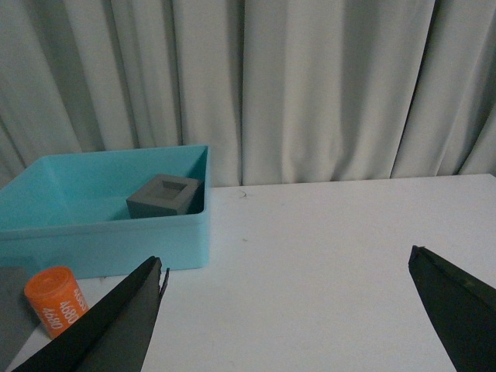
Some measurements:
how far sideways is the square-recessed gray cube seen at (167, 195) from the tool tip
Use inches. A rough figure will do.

5 in left, more or less.

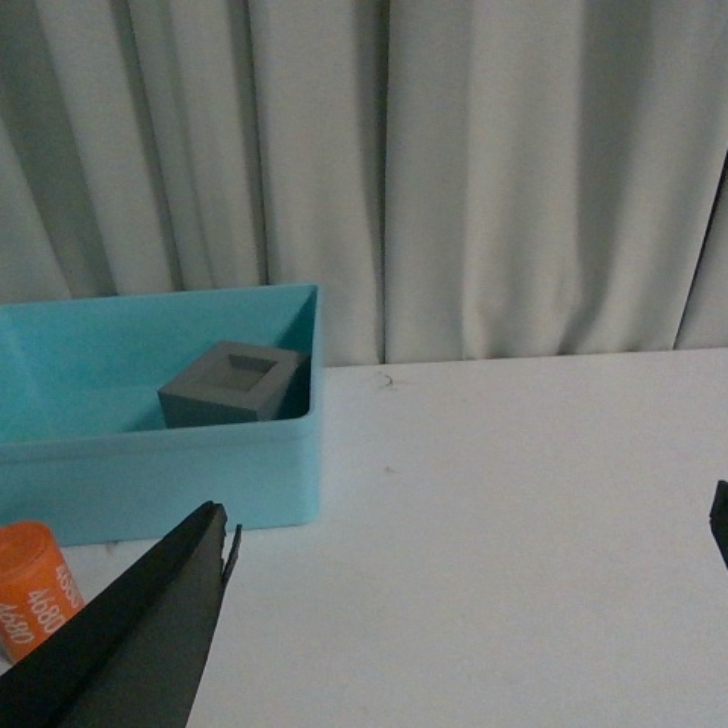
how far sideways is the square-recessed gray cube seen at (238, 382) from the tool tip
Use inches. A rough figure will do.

5 in left, more or less.

